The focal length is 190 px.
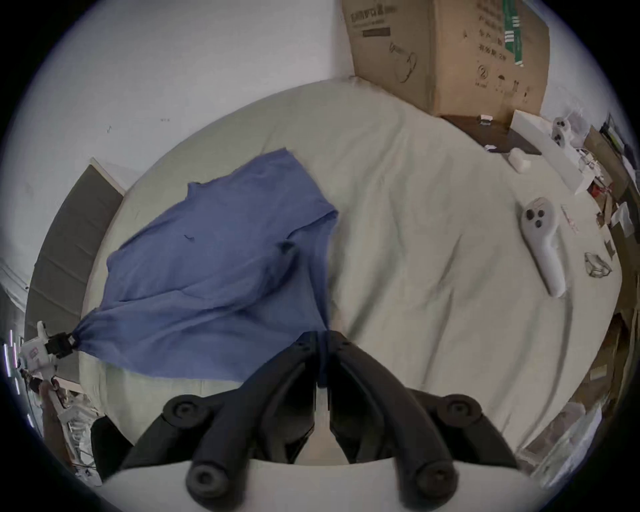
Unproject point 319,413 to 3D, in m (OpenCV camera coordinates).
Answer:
(0.000, 0.142, 0.133)

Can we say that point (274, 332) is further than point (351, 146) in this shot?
No

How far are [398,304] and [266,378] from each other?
0.137 meters

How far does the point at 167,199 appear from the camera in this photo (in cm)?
37.4

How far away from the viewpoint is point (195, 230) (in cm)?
26.9

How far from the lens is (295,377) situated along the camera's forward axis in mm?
66

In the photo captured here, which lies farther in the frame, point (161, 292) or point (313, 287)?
point (161, 292)

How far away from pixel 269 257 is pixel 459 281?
0.205m

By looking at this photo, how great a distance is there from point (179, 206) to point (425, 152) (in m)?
0.474

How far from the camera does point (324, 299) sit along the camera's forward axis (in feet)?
0.589

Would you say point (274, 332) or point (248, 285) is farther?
point (248, 285)

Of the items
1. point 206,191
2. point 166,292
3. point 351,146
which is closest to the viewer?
point 166,292

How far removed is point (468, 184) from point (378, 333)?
0.785ft

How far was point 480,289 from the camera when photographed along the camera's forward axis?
145 mm

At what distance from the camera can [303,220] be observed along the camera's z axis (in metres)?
0.226

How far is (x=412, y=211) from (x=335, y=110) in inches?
13.86

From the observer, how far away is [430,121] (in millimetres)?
291

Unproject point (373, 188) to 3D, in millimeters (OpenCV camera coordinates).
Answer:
(69, -88, 228)

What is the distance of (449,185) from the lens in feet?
0.678

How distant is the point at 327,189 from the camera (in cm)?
24.3

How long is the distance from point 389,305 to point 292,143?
330 mm

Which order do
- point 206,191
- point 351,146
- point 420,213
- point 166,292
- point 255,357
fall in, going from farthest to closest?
point 206,191 → point 351,146 → point 166,292 → point 420,213 → point 255,357

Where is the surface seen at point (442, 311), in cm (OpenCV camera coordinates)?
(11.4, 5.2, 14.8)
